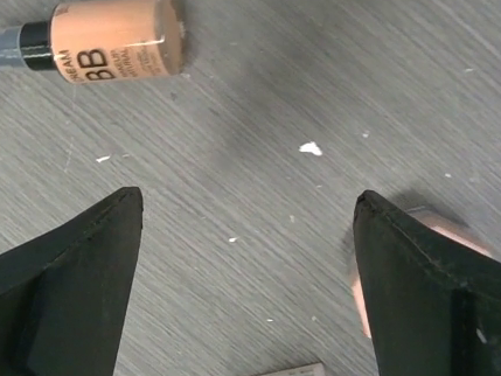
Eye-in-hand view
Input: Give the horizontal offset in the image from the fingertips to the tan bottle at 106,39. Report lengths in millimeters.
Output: left 58 mm
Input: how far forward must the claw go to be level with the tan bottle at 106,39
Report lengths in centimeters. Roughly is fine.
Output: roughly 9 cm
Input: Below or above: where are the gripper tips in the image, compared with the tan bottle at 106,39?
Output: below
